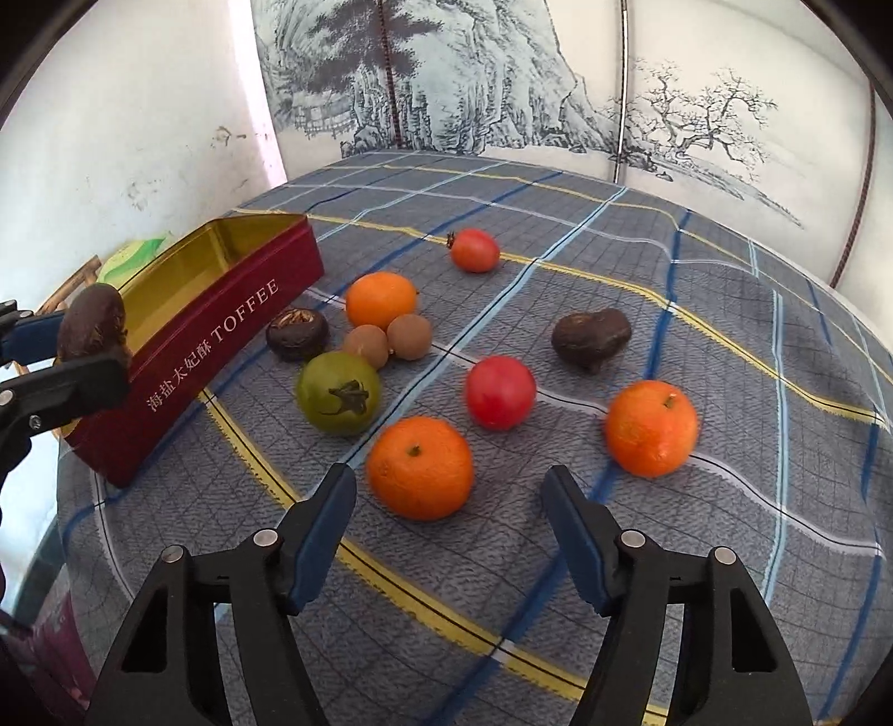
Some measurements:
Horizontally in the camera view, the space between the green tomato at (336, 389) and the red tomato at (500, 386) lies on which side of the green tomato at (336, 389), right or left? right
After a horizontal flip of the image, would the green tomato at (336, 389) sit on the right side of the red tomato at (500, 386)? yes
